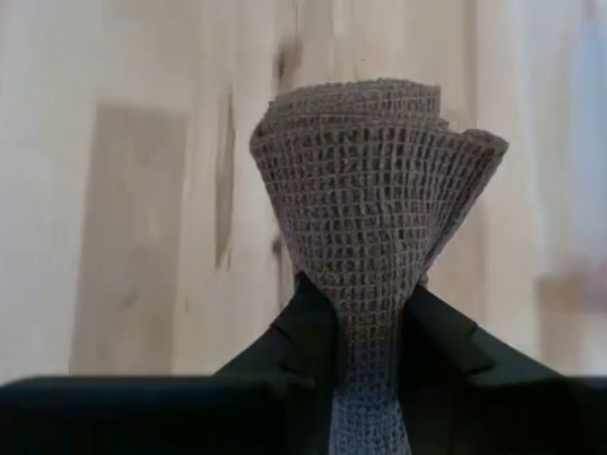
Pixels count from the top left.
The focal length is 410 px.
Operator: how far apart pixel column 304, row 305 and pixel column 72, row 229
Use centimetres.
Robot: About 16.0 cm
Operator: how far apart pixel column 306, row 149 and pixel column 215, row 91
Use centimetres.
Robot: About 16.2 cm
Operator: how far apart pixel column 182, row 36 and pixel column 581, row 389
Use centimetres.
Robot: About 24.2 cm
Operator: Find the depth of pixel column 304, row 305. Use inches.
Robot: About 3.3 in
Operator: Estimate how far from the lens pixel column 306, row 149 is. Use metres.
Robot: About 0.082 m
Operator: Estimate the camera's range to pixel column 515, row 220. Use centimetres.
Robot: About 26.0 cm
